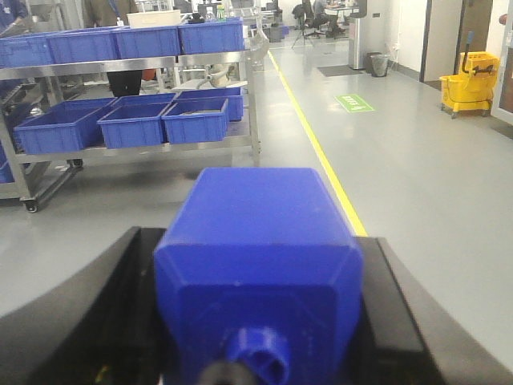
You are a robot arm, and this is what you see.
the big blue plastic bin seen at (152, 42) longest dimension (m)	0.31
closer: the big blue plastic bin seen at (152, 42) or the large blue bin seen at (237, 111)	big blue plastic bin
depth of the tall blue plastic block seen at (259, 262) (m)	0.07
